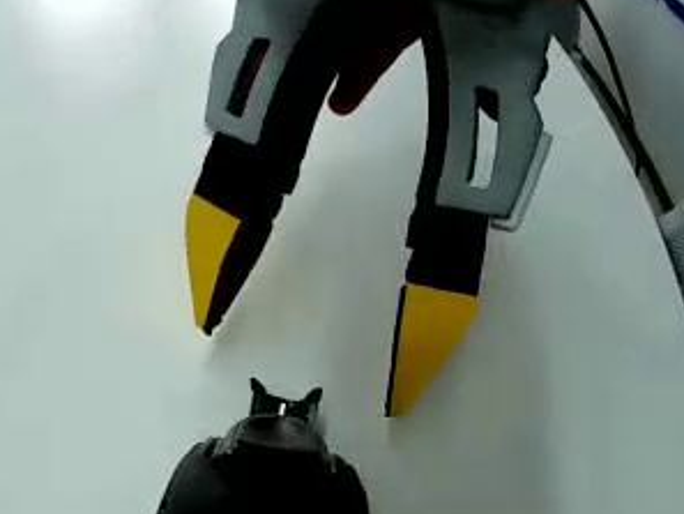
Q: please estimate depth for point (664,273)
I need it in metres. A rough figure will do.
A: I'd say 0.25 m.
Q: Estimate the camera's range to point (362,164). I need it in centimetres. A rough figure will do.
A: It's about 26 cm away.
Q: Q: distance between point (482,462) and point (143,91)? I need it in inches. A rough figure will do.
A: Around 11 in.
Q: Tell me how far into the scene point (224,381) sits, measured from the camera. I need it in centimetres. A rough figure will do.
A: Around 18 cm.
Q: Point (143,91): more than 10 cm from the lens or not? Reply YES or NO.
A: YES
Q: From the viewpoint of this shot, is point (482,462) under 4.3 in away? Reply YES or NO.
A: NO
